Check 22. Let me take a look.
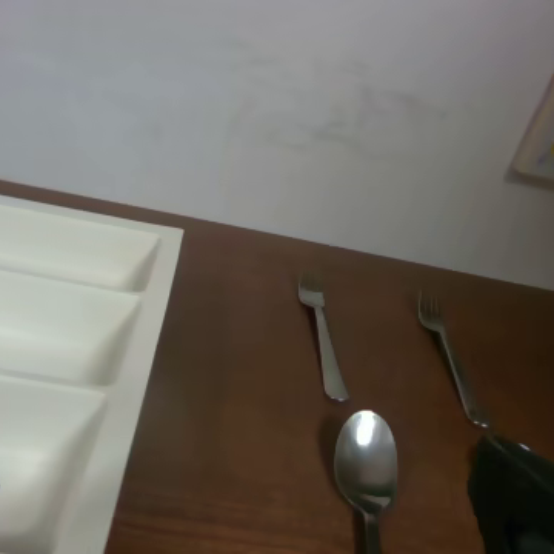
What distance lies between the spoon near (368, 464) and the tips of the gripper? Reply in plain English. That's about 23.8 centimetres.
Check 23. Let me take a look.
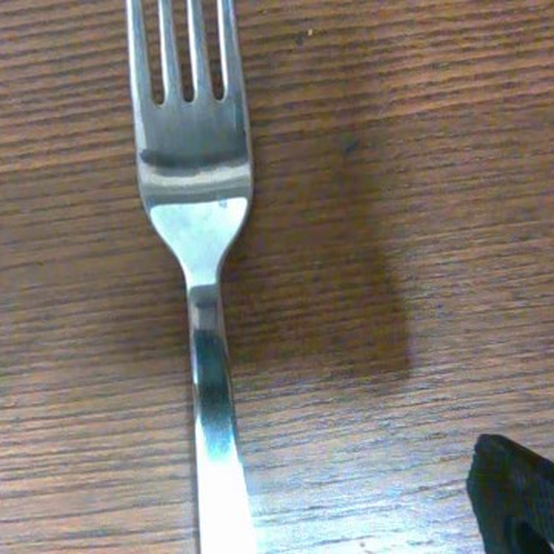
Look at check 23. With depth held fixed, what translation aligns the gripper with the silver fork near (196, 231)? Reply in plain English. 0.7 centimetres to the left and 3.3 centimetres up.
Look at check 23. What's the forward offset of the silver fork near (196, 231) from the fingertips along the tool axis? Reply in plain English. About 3.5 centimetres.
